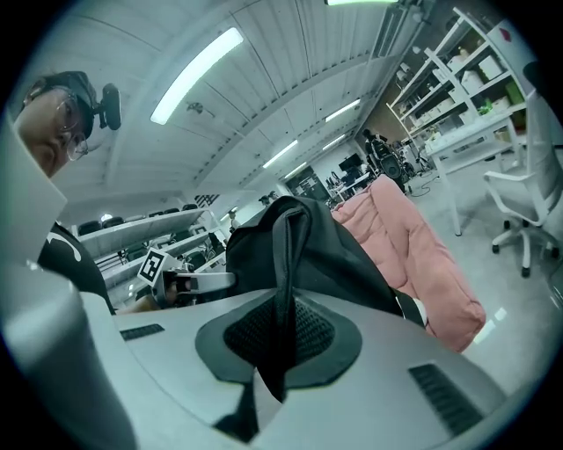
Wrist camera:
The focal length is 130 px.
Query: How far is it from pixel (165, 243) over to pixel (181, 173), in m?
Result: 1.665 m
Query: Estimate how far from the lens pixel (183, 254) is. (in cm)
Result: 188.6 cm
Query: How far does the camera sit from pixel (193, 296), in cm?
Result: 19.2 cm
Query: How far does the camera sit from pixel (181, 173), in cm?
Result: 236.0 cm
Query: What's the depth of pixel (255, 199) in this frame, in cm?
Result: 483.2 cm
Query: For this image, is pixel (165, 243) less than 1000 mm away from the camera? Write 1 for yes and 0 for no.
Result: 0
